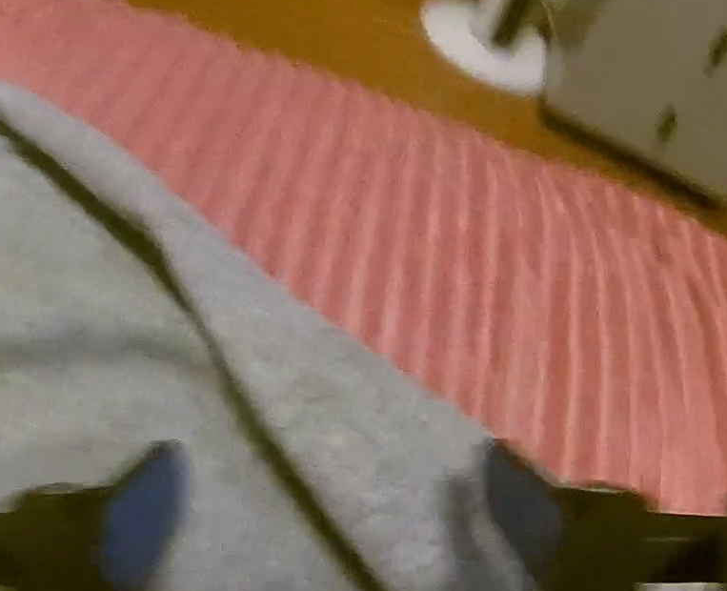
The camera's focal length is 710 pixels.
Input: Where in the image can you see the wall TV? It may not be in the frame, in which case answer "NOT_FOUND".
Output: NOT_FOUND
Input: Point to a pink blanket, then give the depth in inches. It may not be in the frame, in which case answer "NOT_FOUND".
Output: (518, 243), 11 in
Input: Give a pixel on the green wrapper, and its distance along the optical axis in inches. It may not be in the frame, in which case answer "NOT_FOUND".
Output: NOT_FOUND
